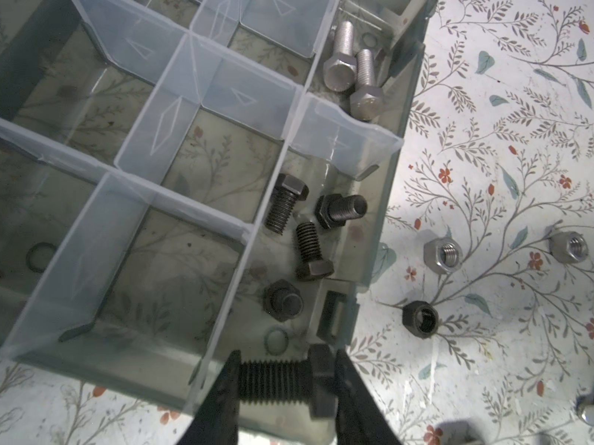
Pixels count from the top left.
Looking at this photo, what's the depth of the spot at 251,260? 164 mm
Judging by depth only, is the spot at 518,383 nearer to the viewer than the spot at 87,419? (yes/no) no
What's the depth to the spot at 321,330? 147 mm
Which lies at the greater depth: the spot at 418,117 or the spot at 32,163? the spot at 418,117
